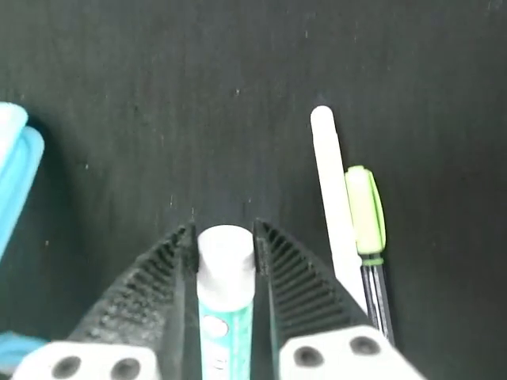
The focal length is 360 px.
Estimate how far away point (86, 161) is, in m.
0.201
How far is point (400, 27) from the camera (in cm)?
19.0
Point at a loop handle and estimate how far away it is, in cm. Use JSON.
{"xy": [14, 169], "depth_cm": 17.7}
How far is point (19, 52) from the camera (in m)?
0.211
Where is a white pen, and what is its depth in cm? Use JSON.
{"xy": [332, 191], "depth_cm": 18.0}
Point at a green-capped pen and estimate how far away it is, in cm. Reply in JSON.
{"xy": [366, 214], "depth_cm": 17.4}
